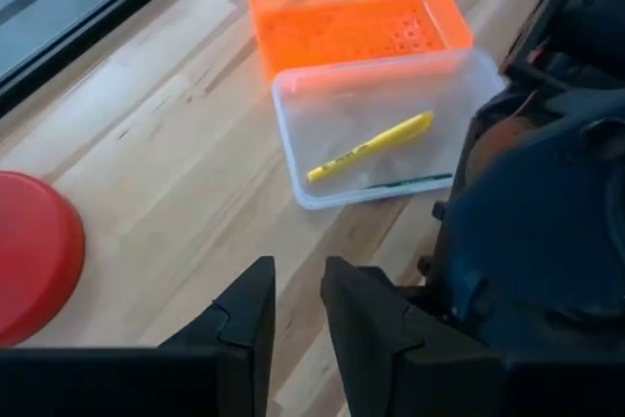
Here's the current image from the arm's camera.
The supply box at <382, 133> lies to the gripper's right.
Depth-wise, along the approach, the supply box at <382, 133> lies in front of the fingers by 0.27 m.
